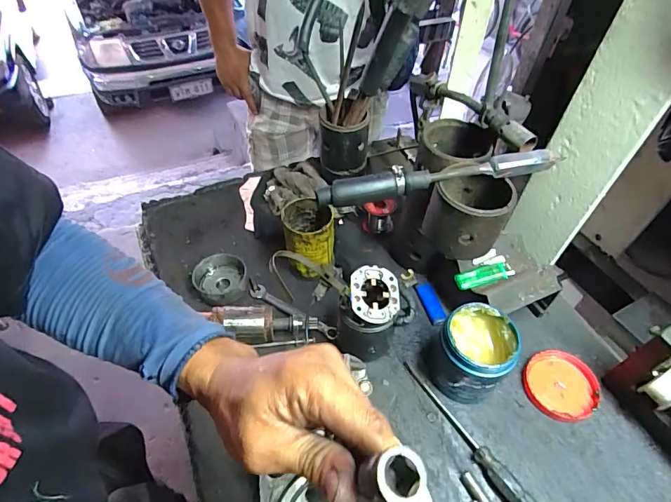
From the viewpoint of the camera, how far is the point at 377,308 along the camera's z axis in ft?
1.64

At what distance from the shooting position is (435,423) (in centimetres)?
52.2

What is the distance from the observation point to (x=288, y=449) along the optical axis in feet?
0.71

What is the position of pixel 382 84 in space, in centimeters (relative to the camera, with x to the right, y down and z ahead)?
(7.0, -24.5, 60.7)

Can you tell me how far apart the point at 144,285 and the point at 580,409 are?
0.54 m

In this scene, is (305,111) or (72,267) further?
(305,111)

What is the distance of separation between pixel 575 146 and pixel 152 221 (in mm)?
742

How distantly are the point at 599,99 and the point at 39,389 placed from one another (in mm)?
770

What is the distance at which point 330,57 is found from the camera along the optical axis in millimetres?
916

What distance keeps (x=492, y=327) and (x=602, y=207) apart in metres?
0.68

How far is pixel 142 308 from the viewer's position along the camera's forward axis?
0.31 metres

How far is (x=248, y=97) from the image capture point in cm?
114.3

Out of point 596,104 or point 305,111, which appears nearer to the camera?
point 596,104

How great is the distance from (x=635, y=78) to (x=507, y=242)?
0.925 feet

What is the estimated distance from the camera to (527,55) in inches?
76.67

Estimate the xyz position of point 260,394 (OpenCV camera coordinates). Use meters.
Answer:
(-0.041, 0.080, 0.229)

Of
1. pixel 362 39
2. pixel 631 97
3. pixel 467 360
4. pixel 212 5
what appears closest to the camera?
pixel 467 360

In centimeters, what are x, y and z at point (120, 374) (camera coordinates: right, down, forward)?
(-69.7, 39.9, 134.1)

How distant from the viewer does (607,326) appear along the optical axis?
841 millimetres

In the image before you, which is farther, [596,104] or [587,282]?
[587,282]

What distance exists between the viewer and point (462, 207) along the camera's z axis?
44.2cm

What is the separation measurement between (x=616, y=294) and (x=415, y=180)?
0.94m

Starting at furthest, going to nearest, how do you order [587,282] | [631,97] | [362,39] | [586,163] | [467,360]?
[587,282] → [362,39] → [586,163] → [631,97] → [467,360]
